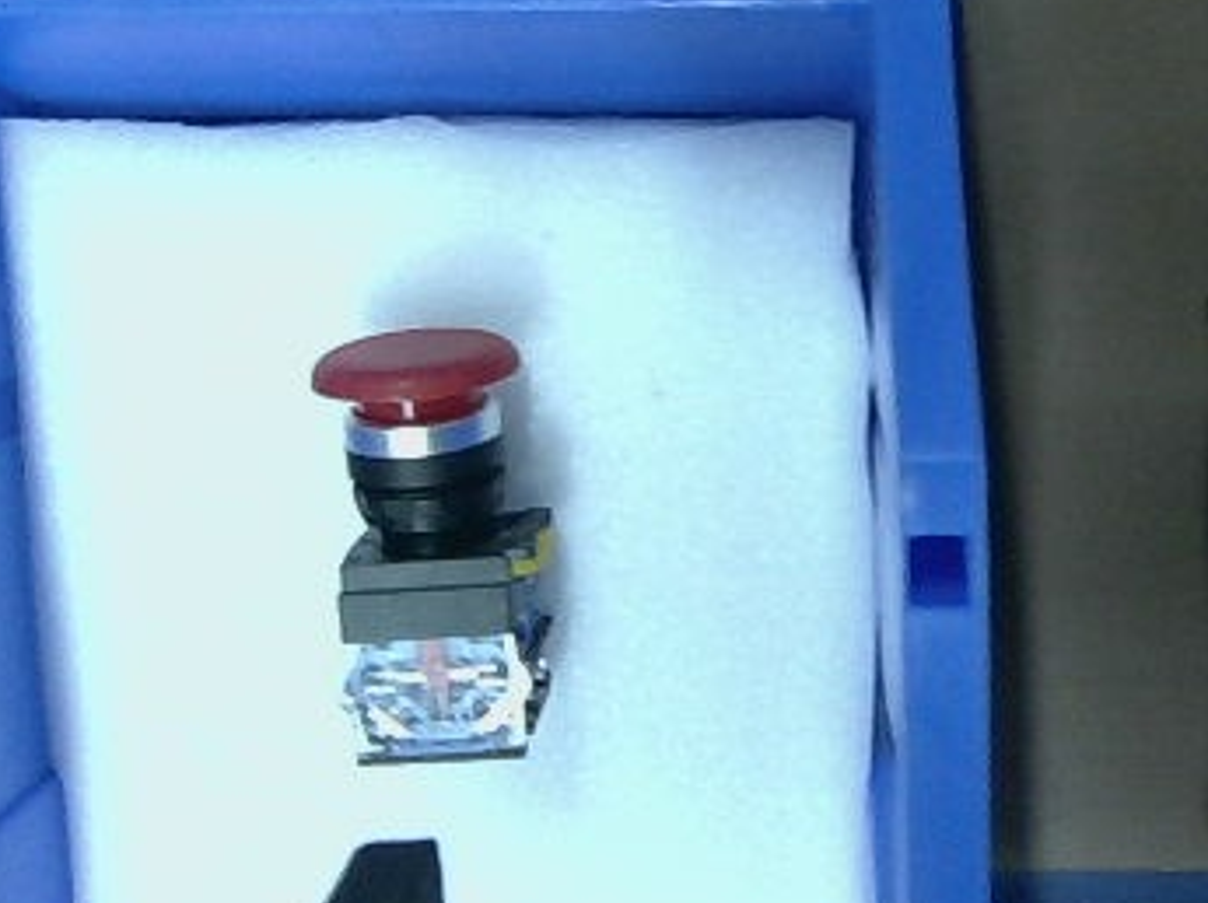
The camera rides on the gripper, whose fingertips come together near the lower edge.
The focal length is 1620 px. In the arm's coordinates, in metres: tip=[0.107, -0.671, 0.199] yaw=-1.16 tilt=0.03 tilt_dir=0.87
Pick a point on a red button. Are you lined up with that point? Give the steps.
Red button: pixel (404, 372)
Where the gripper would land: (929, 677)
Offset right in the image: about -0.090 m
Offset up in the image: about 0.034 m
Image right, in the arm's axes = (cos(yaw), sin(yaw)) = (cos(-1.16), sin(-1.16)) = (0.399, -0.917)
Image up, in the arm's axes = (-sin(yaw), cos(yaw)) = (0.917, 0.399)
Move = offset right * image right + offset up * image up = -0.090 * (0.399, -0.917) + 0.034 * (0.917, 0.399) = (-0.005, 0.096) m
Goal = tip + move = (0.107, -0.671) + (-0.005, 0.096) = (0.102, -0.575) m
Distance to move = sqrt((-0.005)^2 + 0.096^2) = 0.096 m
Lined up (within 0.02 m)? 0.096 >= 0.02, so no
